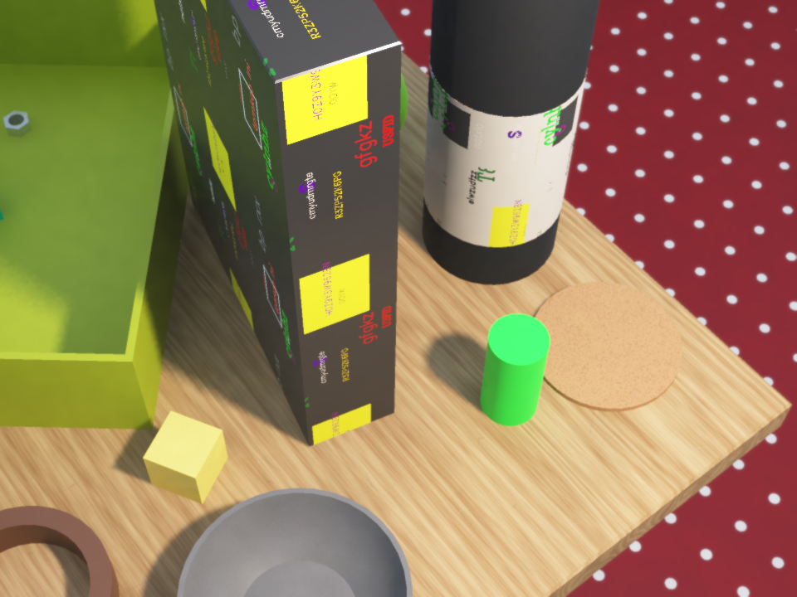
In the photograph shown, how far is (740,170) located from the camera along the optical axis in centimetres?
173.6

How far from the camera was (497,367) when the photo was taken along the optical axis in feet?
2.311

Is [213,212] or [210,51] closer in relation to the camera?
[210,51]

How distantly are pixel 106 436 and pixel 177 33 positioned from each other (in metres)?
0.240

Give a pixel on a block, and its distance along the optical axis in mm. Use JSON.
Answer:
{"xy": [186, 457], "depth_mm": 698}

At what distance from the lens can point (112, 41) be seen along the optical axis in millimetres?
892

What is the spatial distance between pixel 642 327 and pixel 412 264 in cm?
15.2

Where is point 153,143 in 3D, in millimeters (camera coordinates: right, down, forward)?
(-169, -106, 870)

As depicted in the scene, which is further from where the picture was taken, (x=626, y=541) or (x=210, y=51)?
(x=626, y=541)

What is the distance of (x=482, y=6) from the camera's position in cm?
62.4

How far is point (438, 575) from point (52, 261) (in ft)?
1.057

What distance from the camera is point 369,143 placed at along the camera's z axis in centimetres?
54.9

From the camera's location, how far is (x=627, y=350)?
77.6cm

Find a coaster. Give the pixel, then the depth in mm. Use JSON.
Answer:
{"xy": [609, 347], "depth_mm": 777}

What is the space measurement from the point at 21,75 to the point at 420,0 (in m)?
1.103

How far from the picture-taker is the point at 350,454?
73.7 centimetres

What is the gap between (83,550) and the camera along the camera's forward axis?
0.675 meters

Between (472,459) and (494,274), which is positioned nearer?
(472,459)

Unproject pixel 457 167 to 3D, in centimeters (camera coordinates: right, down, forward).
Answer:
(3.4, -7.6, 72.8)
